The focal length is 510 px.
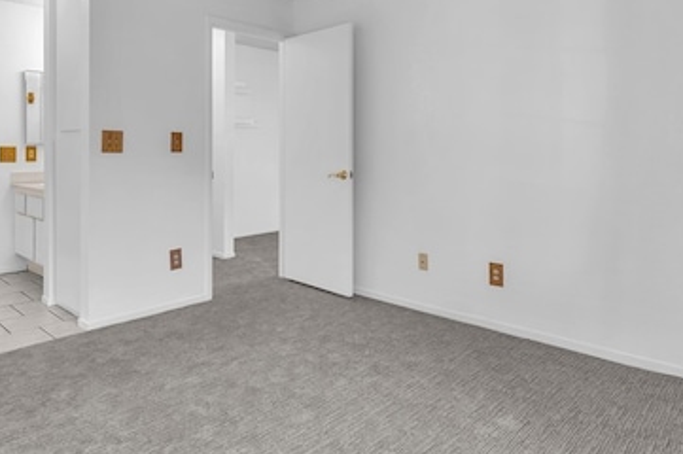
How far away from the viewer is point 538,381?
99.3 inches

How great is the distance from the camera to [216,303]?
3597 millimetres

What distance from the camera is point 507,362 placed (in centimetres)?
272

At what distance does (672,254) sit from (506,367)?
0.95 metres

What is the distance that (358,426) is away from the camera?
2.09 meters

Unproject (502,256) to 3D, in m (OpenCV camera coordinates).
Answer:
(0.94, 0.15, 3.10)

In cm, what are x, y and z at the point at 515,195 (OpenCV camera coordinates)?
(100, -20, 300)

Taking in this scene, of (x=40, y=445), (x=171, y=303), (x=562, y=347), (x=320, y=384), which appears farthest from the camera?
(x=171, y=303)

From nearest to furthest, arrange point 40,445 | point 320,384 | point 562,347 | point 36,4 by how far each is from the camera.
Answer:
point 40,445 → point 320,384 → point 562,347 → point 36,4

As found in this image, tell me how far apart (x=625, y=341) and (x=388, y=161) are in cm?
172

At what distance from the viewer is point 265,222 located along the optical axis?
6.60m

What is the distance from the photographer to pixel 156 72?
10.4ft

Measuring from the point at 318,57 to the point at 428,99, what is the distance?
0.96 metres

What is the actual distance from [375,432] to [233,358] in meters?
0.94

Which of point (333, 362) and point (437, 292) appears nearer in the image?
point (333, 362)

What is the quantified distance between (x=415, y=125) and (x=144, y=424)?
2.34 meters

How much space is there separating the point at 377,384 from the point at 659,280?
145 centimetres

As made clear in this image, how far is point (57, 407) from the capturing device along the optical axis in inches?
85.4

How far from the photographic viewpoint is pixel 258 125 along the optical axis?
6.27 metres

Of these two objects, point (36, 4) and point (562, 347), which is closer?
point (562, 347)

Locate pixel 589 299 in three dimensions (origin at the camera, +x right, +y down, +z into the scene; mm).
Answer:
(1296, 362, 2813)

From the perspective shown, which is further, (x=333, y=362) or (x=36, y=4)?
(x=36, y=4)

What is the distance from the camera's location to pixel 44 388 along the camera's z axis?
2329 millimetres
